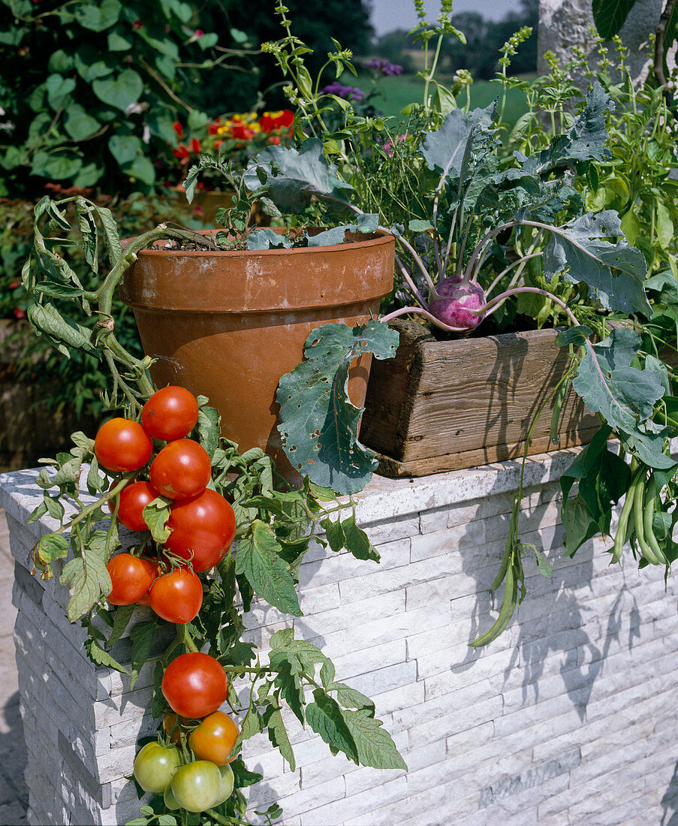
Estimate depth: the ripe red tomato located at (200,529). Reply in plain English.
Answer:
The estimated depth of the ripe red tomato located at (200,529) from the camera is 1014 mm.
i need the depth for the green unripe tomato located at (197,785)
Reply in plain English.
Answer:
The depth of the green unripe tomato located at (197,785) is 1005 mm.
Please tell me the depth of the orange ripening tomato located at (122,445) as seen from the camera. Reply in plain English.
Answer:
The range from the camera to the orange ripening tomato located at (122,445) is 1007 mm.
